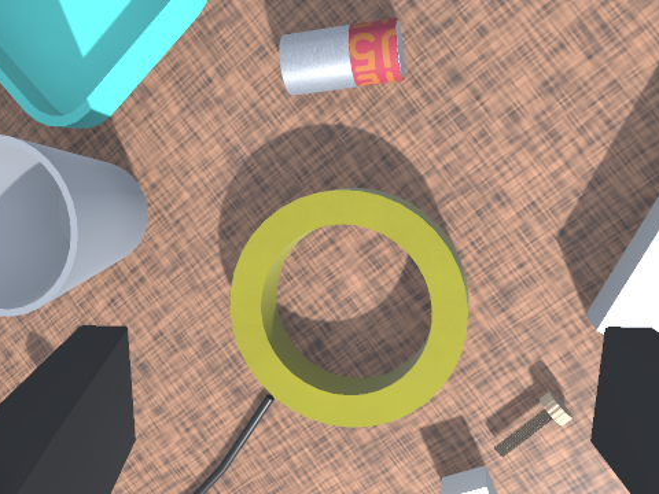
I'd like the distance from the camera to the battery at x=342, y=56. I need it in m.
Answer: 0.274m
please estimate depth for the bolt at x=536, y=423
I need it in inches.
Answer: 11.5in
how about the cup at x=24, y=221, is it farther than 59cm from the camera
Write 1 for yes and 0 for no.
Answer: 0
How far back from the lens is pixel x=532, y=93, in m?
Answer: 0.284m
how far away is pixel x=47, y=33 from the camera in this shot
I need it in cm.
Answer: 32.7cm
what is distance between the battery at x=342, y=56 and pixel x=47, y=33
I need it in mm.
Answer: 158mm
